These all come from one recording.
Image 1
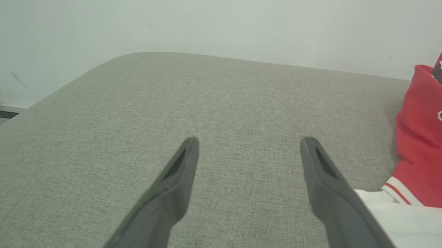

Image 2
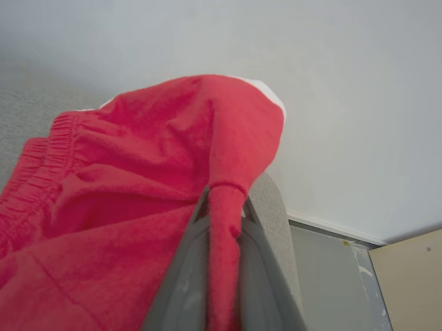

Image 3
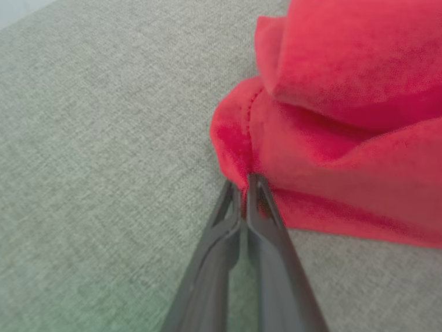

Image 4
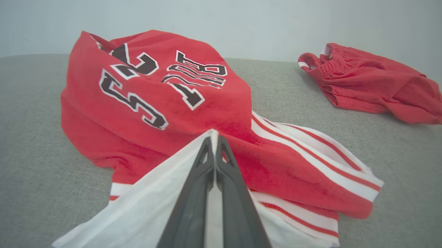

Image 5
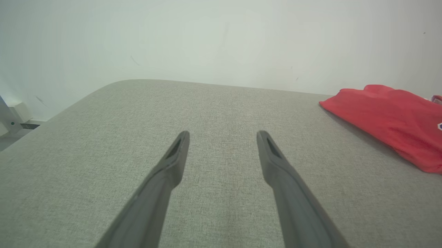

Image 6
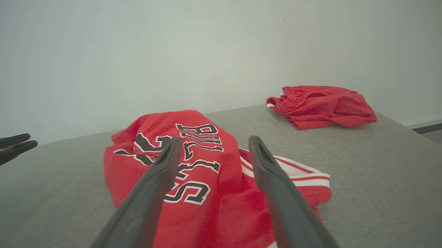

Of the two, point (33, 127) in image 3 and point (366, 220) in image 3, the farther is point (33, 127) in image 3.
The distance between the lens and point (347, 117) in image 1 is 29.7 centimeters.
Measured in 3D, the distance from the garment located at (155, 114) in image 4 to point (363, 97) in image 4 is 24.7 centimeters.
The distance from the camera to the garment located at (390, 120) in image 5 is 24.5 centimeters.
